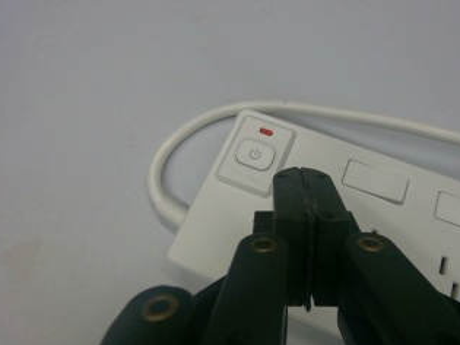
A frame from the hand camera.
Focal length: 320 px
Q: width of the power button (centimetres)? Use a full sentence.
A: For the power button, the width is 1.4 cm.
Q: What's the distance to the power button from the camera position (centimetres)? Use a full sentence.
A: The z-distance from the camera to the power button is 15.7 cm.
Q: Figure out the length of the power button. Report lengths in centimetres. Use a full sentence.
A: The length of the power button is about 1.9 cm.
Q: Estimate the camera's range to the red lamp. Report lengths in centimetres. Use a full sentence.
A: The range from the camera to the red lamp is 16.2 cm.
